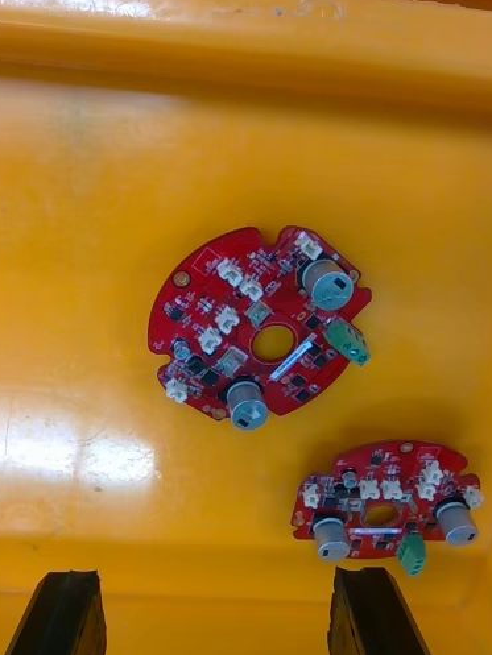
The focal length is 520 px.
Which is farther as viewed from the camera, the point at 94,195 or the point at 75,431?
the point at 75,431

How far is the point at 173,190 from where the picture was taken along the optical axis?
202 millimetres

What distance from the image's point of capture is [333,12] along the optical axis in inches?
5.00

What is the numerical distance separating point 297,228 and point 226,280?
3.4 centimetres

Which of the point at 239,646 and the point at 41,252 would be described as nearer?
the point at 41,252

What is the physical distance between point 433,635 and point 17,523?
0.240 m

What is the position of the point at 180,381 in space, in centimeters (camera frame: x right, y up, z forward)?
(-2.8, -2.3, 22.1)

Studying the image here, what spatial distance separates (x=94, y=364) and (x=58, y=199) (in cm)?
7.2

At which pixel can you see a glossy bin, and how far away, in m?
(49, 264), 0.209 m

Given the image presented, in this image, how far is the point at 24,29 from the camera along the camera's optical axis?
125 mm

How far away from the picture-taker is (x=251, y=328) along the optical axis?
8.49 inches

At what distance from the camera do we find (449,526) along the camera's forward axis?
25.5 centimetres

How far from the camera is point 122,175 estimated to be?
19.8 cm

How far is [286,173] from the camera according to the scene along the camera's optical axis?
20.3cm

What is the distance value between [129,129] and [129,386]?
10.9 centimetres

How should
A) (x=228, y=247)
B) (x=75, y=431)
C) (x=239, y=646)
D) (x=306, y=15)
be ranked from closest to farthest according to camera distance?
(x=306, y=15) < (x=228, y=247) < (x=75, y=431) < (x=239, y=646)

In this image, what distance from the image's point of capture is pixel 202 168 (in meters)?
0.199

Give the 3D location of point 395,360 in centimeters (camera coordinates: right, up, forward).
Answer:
(6.8, -1.5, 23.9)
